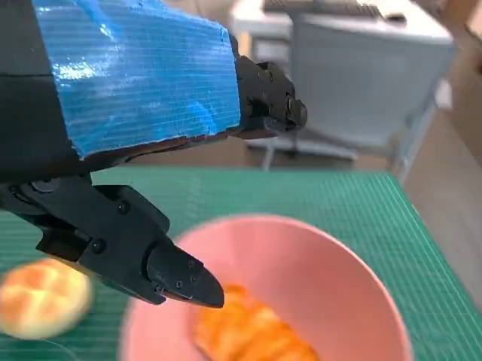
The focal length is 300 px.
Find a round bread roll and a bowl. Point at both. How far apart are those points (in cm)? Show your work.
Round bread roll: at (46, 295), depth ≈ 26.6 cm
Bowl: at (318, 286), depth ≈ 28.4 cm
Difference in the image plane ≈ 25.3 cm
Depth difference = 28.4 − 26.6 = 1.8 cm
Total distance = √(difference in the image plane² + depth difference²) = √(25.3² + 1.8²) = 25.4 cm
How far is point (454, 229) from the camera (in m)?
1.34
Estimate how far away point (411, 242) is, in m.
0.40
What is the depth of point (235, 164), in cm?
151.4
